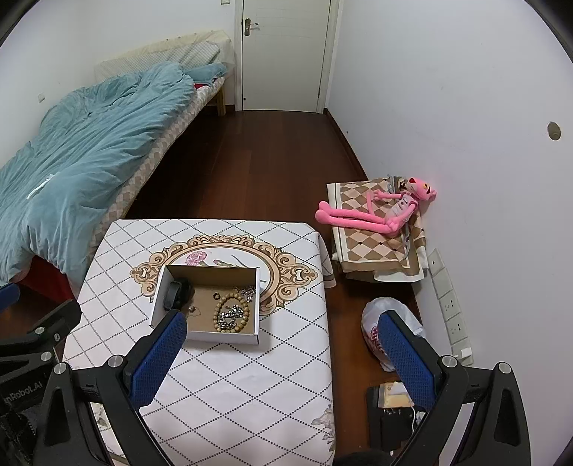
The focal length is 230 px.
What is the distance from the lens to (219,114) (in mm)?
2080

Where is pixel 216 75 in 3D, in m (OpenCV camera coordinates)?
(-0.557, -1.298, 1.507)

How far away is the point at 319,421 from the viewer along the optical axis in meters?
0.282

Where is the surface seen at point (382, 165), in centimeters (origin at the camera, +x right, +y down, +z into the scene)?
(53.2, -37.7, 115.8)

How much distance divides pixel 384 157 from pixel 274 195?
2.172 ft

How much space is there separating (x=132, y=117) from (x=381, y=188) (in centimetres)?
114.8

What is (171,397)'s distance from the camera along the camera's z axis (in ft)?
0.926

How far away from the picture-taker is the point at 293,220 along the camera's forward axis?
3.962 feet

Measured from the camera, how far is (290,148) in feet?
5.582

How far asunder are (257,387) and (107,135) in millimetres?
940

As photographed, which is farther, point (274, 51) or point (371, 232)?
point (274, 51)

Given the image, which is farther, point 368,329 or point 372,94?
point 372,94

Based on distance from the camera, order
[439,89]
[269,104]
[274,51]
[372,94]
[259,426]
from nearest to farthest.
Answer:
[259,426]
[439,89]
[372,94]
[274,51]
[269,104]

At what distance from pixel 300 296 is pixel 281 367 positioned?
0.144 m

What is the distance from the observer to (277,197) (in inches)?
51.68

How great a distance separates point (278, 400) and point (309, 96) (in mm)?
2504

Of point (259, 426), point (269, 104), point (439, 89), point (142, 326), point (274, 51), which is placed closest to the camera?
point (259, 426)

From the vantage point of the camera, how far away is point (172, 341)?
0.089m

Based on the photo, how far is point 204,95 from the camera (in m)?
1.307

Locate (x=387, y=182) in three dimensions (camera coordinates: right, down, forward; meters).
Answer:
(0.473, -0.243, 0.988)

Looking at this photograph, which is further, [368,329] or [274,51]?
[274,51]

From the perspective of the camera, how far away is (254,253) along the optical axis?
49.5 cm

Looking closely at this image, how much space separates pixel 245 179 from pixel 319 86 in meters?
1.464
